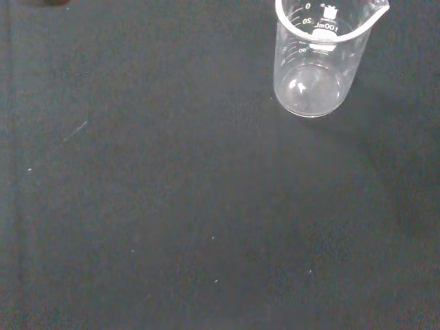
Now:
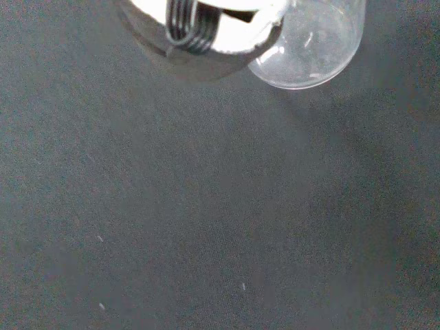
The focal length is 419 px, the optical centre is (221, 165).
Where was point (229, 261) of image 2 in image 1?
[300, 256]
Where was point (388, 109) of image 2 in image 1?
[406, 157]
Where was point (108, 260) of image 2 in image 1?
[219, 253]
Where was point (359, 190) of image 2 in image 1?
[387, 211]
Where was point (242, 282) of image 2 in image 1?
[309, 270]
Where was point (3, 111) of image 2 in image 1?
[143, 151]
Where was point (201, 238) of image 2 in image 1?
[280, 240]
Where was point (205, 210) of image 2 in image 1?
[282, 222]
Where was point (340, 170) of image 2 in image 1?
[374, 198]
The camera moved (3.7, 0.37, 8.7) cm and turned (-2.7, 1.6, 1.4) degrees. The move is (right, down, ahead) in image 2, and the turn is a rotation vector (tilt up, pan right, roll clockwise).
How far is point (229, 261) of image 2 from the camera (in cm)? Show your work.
Same point in image 1: (300, 256)
Lens distortion: small
With the camera's turn undone = (300, 256) rotated by (2.7, -1.6, -1.4) degrees = (289, 233)
Disparity in x = 289 - 229 = 60 px
Pixels from centre = 289 - 221 = 68 px
Depth = (focal length · move right - pixels from centre · move ahead) / disparity = (419 · 3.7 - 68 · 8.7) / 60 = (1550.3 - 591.6) / 60 = 958.7 / 60 = 16.0 cm
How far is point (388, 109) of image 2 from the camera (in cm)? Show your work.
Same point in image 1: (406, 157)
Lens distortion: small
With the camera's turn undone = (406, 157) rotated by (2.7, -1.6, -1.4) degrees = (392, 133)
Disparity in y = 133 - 109 = 24 px
Pixels from centre = 133 - 165 = -32 px
Depth = (focal length · move down - pixels from centre · move ahead) / disparity = (419 · 0.37 - (-32) · 8.7) / 24 = (155.03 - (-278.4)) / 24 = 433.43 / 24 = 18.1 cm
